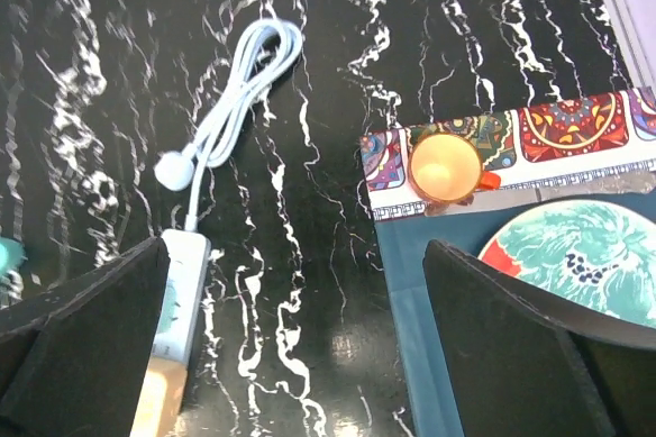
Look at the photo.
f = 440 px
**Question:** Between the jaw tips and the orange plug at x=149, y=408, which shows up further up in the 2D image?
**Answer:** the jaw tips

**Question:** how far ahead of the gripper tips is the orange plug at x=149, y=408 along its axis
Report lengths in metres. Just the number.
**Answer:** 0.008

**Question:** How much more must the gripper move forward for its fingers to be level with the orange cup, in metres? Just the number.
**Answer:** 0.186

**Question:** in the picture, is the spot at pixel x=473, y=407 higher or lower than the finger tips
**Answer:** lower

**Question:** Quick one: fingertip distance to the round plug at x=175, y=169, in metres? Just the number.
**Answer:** 0.311

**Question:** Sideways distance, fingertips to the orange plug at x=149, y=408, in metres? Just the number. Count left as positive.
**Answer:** +0.112

